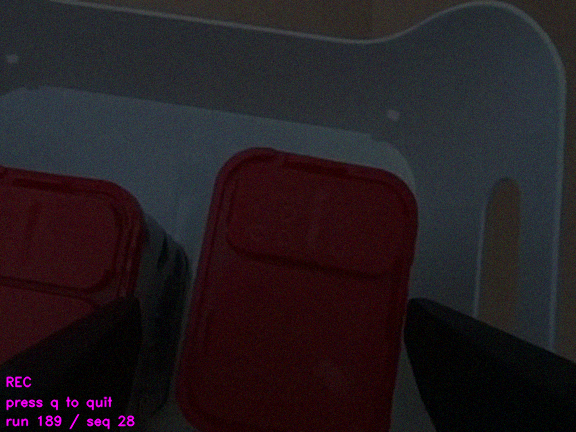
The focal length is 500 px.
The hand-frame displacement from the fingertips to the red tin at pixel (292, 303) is 0.4 cm to the right, 0.6 cm up and 0.1 cm back.
